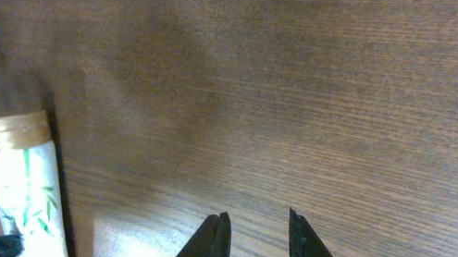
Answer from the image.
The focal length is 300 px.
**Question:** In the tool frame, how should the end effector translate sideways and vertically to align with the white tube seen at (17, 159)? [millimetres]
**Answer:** 173 left; 45 down

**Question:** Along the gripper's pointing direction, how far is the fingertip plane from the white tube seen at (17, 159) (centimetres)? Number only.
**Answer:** 11.5

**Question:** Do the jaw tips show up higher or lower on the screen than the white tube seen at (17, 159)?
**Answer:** lower

